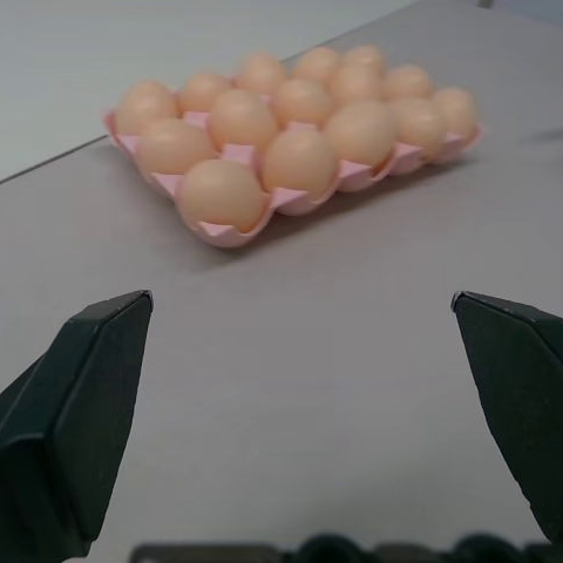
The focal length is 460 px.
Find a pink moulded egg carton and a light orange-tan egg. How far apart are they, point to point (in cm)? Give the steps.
Pink moulded egg carton: at (354, 176), depth ≈ 26.6 cm
Light orange-tan egg: at (302, 100), depth ≈ 28.2 cm
Gap in the image plane ≈ 5.8 cm
Depth gap = 28.2 - 26.6 = 1.6 cm
Total distance = √(gap in the image plane² + depth gap²) = √(5.8² + 1.6²) = 6.0 cm
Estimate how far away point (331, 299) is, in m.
0.228
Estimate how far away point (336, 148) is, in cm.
26.4
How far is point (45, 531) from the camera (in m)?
0.063
